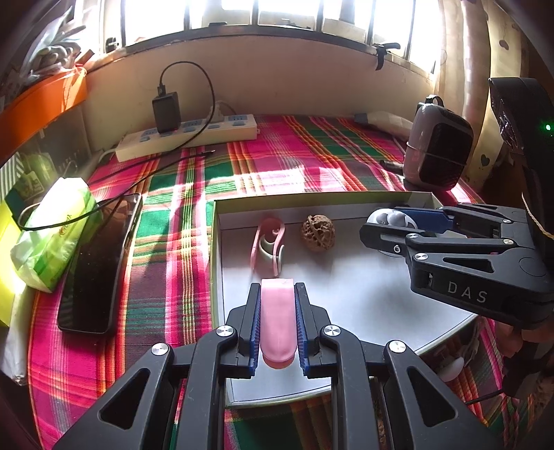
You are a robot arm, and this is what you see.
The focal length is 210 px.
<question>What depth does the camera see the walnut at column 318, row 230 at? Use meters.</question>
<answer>0.163 meters</answer>
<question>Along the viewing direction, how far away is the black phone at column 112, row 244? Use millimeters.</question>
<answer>158 millimeters</answer>
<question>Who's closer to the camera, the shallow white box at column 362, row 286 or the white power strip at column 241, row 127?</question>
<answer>the shallow white box</answer>
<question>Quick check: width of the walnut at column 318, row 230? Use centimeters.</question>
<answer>2.7 centimeters</answer>
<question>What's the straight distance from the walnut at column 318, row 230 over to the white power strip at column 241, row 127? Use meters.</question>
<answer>0.239 meters</answer>
